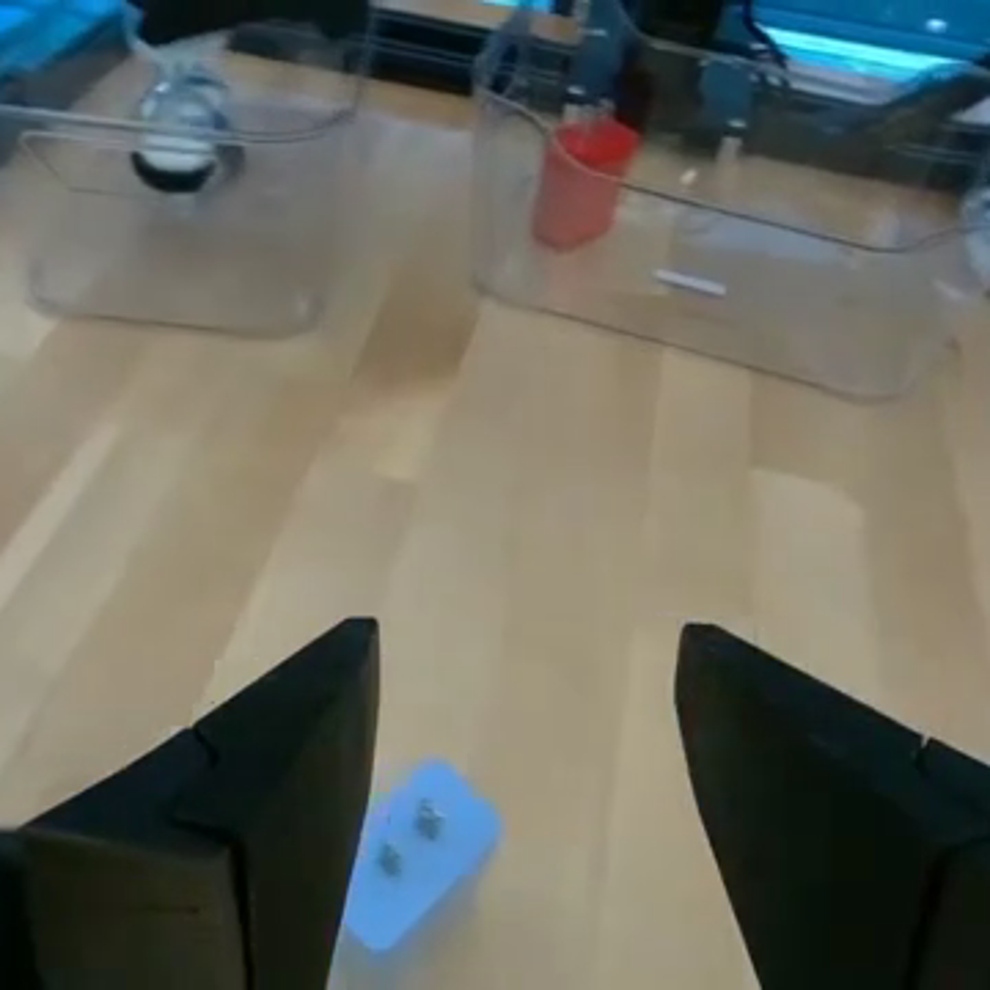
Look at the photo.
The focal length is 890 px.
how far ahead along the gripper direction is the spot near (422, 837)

8.4 centimetres.

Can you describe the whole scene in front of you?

Your two dark gripper fingers reach in over a light wooden surface, with a blue block-like object bearing two small dark marks near the left finger. Toward the back are clear plastic bins, one with a red cup-like container in it and another with a shiny rounded object. Behind them are some dark items and bright blue areas, all a bit blurry.

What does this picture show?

It shows a wooden tabletop seen past two dark gripper fingers, with a small blue object close by and clear plastic bins farther back.

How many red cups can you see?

Just one.

